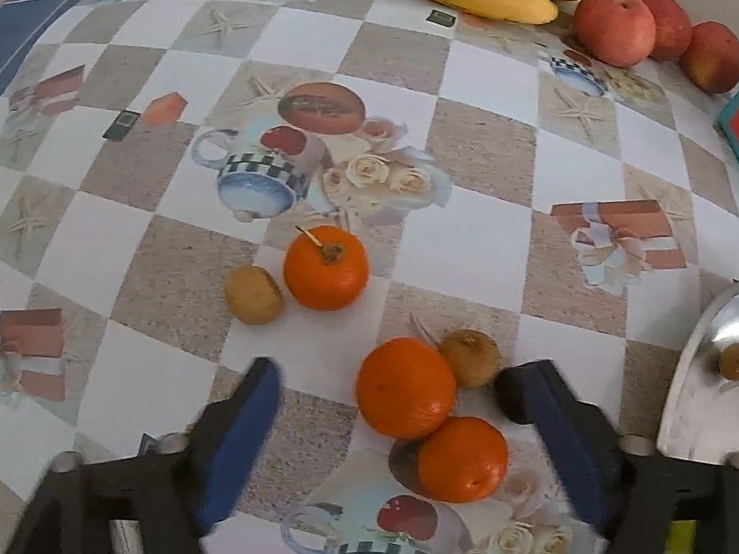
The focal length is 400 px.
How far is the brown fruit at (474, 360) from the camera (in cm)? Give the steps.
Physical span ≈ 2.5 cm
Edge pixels: (457, 330), (488, 382)
Span in the image = √((488 − 457)² + (382 − 330)²) = 61 px
Distance = focal length × physical span ÷ span in the image = 400 × 2.5 ÷ 61 = 16.4 cm
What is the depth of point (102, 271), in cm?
17.2
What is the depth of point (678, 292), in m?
0.209
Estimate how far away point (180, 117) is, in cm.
21.3
